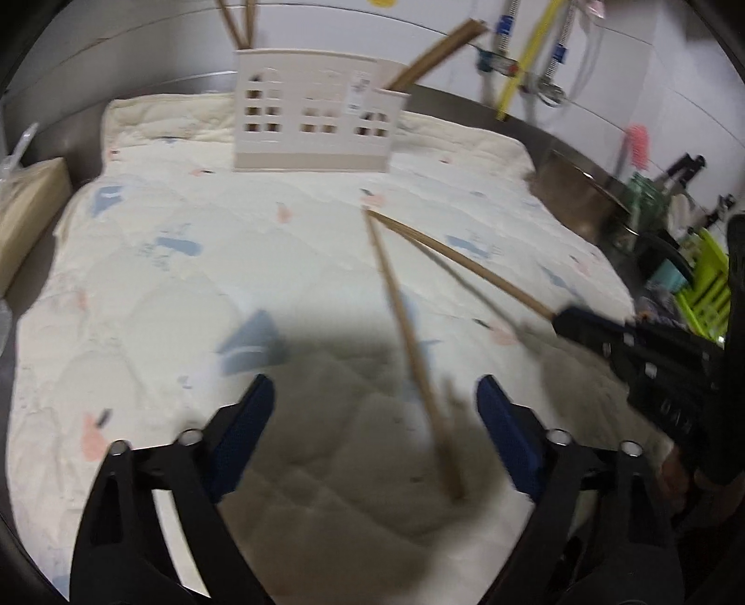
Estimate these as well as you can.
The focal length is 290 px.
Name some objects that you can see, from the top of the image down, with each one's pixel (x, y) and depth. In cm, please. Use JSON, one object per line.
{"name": "white plastic basket", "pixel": [296, 110], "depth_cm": 24.1}
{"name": "white quilted mat", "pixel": [179, 277], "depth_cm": 16.5}

